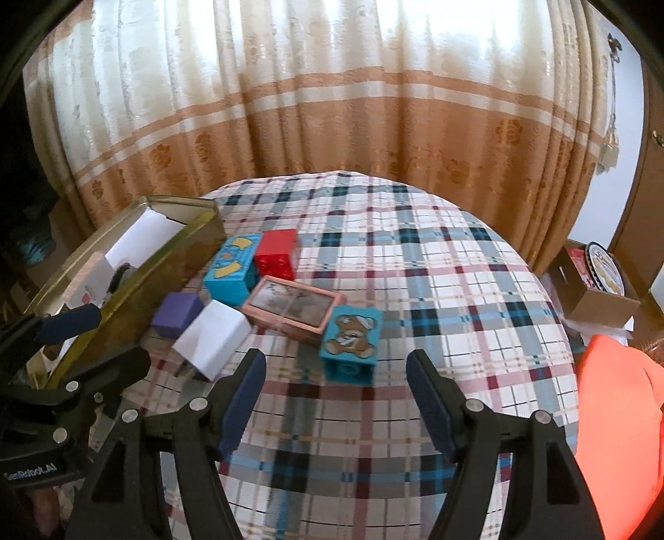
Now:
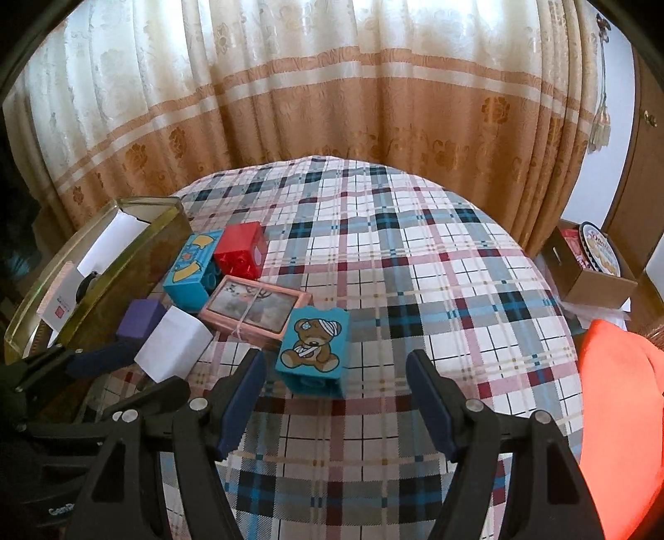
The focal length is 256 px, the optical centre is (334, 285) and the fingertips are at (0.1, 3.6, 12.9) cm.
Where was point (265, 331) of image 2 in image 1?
[305, 325]
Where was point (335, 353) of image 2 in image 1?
[371, 343]
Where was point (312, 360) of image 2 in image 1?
[352, 348]
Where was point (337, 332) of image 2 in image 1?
[373, 327]
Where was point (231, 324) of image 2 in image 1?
[272, 318]
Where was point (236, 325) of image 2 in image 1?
[277, 319]
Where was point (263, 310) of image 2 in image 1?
[302, 307]
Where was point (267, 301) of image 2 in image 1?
[305, 300]
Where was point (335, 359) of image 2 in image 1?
[371, 348]
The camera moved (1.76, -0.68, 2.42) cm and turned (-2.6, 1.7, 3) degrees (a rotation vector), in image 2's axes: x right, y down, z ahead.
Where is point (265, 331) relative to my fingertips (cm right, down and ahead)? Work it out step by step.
Match in image 1: (305, 325)
Lens distortion: small
Without the rotation = (305, 325) rotated by (2.6, -1.7, -3) degrees = (299, 315)
Parallax in x = 299 - 265 = 34 px
Pixels from centre = 299 - 334 = -35 px
Depth = (focal length * move right - pixels from centre * move ahead) / parallax = (256 * 1.76 - (-35) * 2.42) / 34 = (450.56 - (-84.7)) / 34 = 535.26 / 34 = 15.7 cm
Right of the camera: about -4.5 cm
Down from the camera: about 3.0 cm
Offset = (right, down, depth) - fingertips = (-4.5, 3.0, 15.7) - (0.1, 3.6, 12.9) = (-4.6, -0.6, 2.8) cm
If I closed now, would that point be between the fingertips? no
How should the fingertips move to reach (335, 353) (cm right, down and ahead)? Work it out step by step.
Match in image 1: (371, 343)
Lens distortion: small
Without the rotation = (371, 343) rotated by (2.6, -1.7, -3) degrees = (366, 329)
Parallax in x = 366 - 335 = 31 px
Pixels from centre = 366 - 334 = 32 px
Depth = (focal length * move right - pixels from centre * move ahead) / parallax = (256 * 1.76 - 32 * 2.42) / 31 = (450.56 - 77.44) / 31 = 373.12 / 31 = 12.0 cm
Right of the camera = (x - centre x) * depth / focal length = (335 - 334) * 12.0 / 256 = 0.0 cm
Down from the camera = (y - centre y) * depth / focal length = (353 - 285) * 12.0 / 256 = 3.2 cm
Offset = (right, down, depth) - fingertips = (0.0, 3.2, 12.0) - (0.1, 3.6, 12.9) = (-0.1, -0.4, -0.9) cm
If I closed now, would that point be between the fingertips? yes
